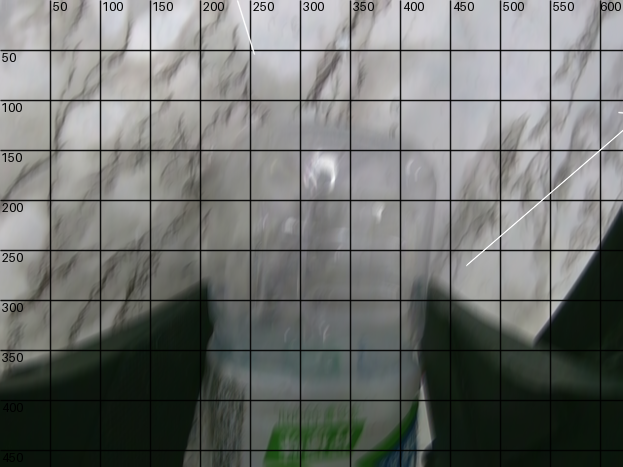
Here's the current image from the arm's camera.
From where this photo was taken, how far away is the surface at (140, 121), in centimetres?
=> Around 14.6 cm.
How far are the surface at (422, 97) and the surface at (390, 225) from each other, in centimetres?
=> 10.6 cm or so.
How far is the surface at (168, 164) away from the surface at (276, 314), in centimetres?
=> Around 7.2 cm, point to point.
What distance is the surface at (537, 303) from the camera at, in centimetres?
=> Somewhere near 25.1 cm.
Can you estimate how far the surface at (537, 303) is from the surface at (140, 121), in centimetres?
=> My estimate is 23.7 cm.
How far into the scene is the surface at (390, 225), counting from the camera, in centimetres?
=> The camera is 12.8 cm from the surface at (390, 225).
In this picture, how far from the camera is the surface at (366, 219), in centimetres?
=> It's about 12.5 cm away.
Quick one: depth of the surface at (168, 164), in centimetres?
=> 15.0 cm.
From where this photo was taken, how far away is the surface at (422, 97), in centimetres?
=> 20.6 cm, roughly.
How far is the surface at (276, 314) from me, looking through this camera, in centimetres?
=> 11.3 cm.
